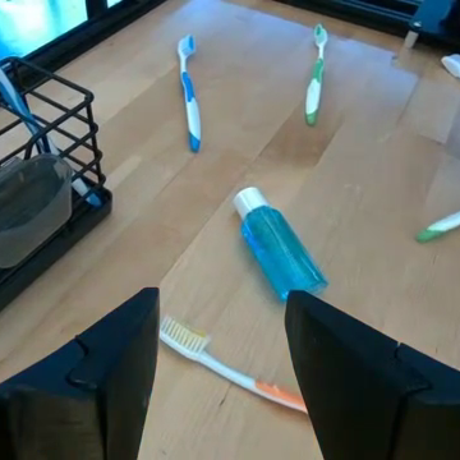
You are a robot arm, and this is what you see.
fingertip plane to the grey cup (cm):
11
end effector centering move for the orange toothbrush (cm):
right: 1, down: 10
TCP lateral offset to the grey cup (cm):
left: 10
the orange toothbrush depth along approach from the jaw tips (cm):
11
